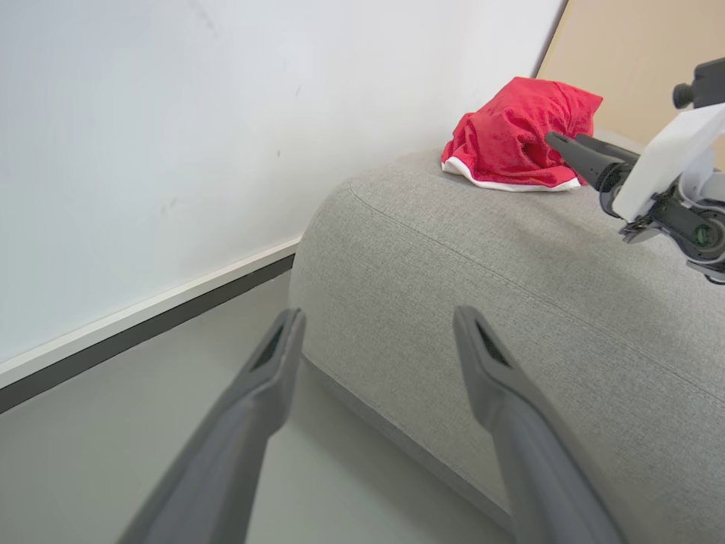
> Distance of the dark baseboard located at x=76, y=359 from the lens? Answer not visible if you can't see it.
18.7 inches.
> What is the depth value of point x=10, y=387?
16.6 inches.
